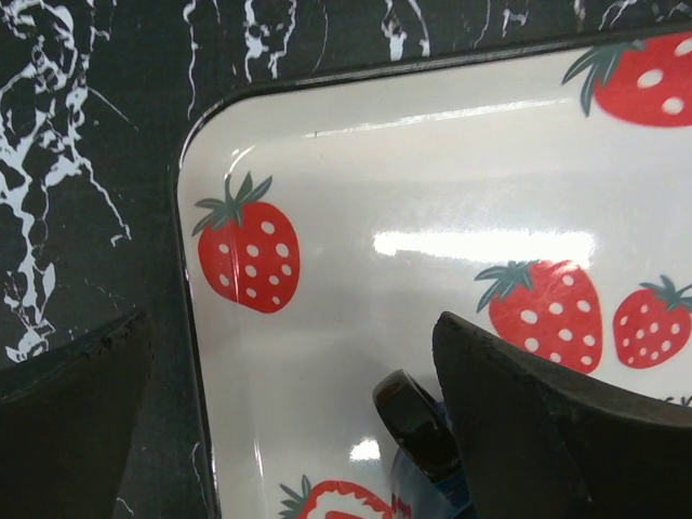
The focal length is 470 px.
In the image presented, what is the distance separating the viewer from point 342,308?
213 mm

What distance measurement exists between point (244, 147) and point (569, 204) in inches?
5.68

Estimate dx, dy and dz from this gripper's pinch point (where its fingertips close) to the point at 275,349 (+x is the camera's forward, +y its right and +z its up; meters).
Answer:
(0.064, -0.015, -0.022)

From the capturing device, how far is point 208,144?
0.670ft

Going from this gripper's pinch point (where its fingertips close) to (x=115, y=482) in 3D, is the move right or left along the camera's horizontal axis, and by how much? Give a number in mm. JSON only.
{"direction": "left", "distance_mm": 41}

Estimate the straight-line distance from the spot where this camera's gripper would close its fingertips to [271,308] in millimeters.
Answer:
66

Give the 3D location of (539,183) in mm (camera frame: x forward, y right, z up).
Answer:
(211, 83, 33)

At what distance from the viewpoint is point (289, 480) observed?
0.215m

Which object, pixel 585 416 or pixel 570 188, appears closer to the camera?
pixel 585 416

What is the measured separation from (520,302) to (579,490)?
145 mm

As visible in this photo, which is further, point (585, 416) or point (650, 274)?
point (650, 274)

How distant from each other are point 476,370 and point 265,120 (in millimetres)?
142

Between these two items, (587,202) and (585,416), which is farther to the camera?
(587,202)

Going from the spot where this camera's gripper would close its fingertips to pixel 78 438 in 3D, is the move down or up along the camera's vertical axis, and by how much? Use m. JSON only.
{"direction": "down", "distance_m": 0.019}

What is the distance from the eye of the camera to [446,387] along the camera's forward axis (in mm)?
141

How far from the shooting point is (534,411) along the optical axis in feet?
0.293

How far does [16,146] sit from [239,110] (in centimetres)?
11.4

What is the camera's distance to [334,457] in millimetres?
215

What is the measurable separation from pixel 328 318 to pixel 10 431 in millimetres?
150

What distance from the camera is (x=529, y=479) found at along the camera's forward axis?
9.1cm

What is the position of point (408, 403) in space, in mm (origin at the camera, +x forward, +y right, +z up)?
(148, 19, -45)

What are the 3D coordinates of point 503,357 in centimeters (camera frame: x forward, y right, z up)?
(10.4, 3.4, -2.1)

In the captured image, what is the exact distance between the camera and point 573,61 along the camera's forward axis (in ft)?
0.677

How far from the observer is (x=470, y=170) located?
21.1 cm

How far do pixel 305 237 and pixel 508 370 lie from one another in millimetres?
127
